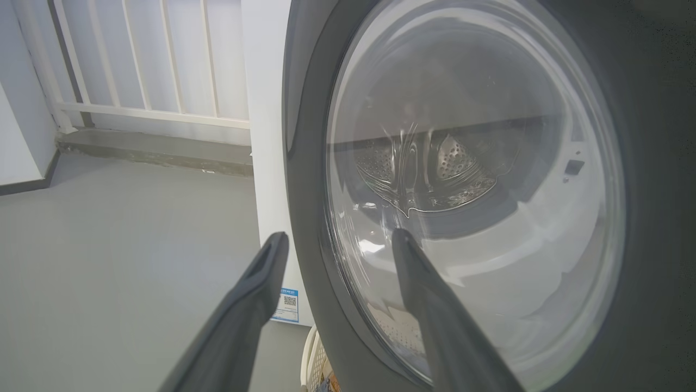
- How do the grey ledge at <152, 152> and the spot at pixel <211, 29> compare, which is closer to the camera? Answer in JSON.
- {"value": "spot at pixel <211, 29>"}
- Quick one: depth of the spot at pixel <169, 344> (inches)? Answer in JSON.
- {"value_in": 21.8}
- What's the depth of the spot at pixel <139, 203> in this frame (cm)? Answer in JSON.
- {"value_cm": 101.2}
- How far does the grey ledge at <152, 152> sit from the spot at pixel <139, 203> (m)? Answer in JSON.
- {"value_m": 0.340}
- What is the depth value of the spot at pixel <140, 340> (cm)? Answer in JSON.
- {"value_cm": 55.6}
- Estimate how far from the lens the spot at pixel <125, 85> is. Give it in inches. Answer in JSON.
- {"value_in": 47.3}
